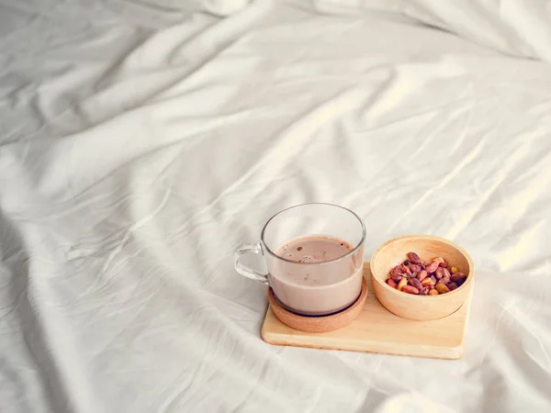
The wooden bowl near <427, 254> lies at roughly 1094 mm from the camera.
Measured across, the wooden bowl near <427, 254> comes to 98 mm.
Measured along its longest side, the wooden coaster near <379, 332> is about 188 mm.
